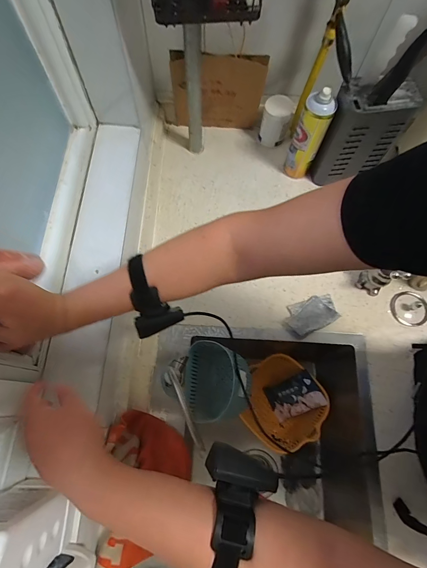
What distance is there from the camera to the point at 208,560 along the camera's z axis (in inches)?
9.61

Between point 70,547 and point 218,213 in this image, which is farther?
point 218,213

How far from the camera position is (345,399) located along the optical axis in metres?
0.736

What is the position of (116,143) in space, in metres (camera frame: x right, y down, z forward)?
(-0.200, -0.288, 0.644)

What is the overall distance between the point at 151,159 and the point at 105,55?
23.1cm

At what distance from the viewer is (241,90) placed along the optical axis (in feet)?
2.404

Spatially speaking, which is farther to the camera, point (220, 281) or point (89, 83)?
point (89, 83)

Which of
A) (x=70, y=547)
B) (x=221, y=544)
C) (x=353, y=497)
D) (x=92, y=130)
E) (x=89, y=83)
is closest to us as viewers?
(x=221, y=544)

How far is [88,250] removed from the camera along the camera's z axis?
565 mm

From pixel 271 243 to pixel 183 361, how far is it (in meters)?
0.347

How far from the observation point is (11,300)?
0.328 metres

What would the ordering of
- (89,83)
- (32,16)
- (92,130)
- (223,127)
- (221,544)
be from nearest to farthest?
(221,544) → (32,16) → (89,83) → (92,130) → (223,127)

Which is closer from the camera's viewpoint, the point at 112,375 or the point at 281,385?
the point at 112,375

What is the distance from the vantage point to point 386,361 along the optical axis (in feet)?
2.133

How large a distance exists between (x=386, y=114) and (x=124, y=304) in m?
0.610

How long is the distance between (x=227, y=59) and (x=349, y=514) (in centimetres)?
104.3

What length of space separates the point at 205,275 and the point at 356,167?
0.566m

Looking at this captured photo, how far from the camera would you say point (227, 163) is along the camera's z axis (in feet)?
2.678

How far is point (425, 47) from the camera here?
21.19 inches

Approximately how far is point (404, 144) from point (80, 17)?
2.608ft

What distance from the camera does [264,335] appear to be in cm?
66.2

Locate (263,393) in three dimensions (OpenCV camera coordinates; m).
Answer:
(0.131, 0.291, 0.797)

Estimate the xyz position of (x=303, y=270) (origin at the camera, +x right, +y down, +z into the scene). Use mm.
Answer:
(98, -14, 341)
